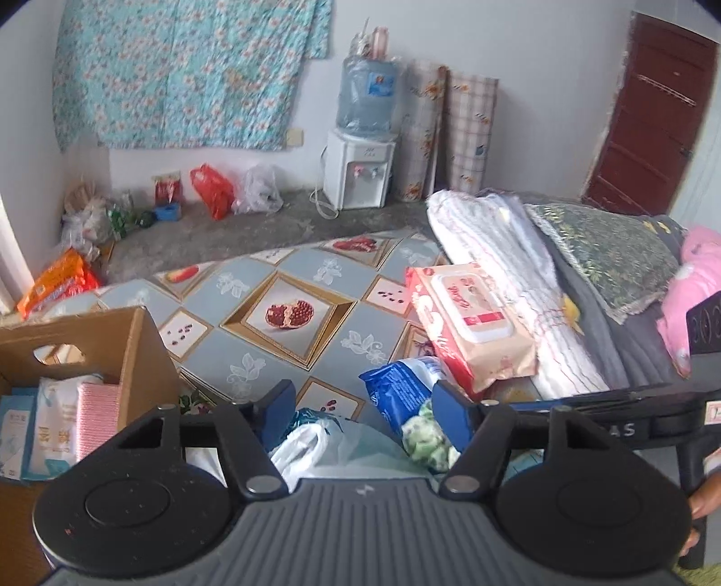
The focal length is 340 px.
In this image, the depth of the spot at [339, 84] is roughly 126.2 cm.
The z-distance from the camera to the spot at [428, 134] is 140.1 cm.
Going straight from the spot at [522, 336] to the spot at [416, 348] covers 12.1 cm.
